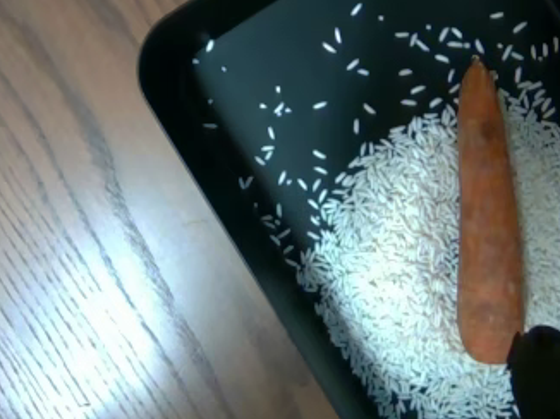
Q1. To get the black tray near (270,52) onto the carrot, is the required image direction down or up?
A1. down

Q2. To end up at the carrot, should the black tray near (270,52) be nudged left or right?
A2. right

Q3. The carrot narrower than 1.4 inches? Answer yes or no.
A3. yes

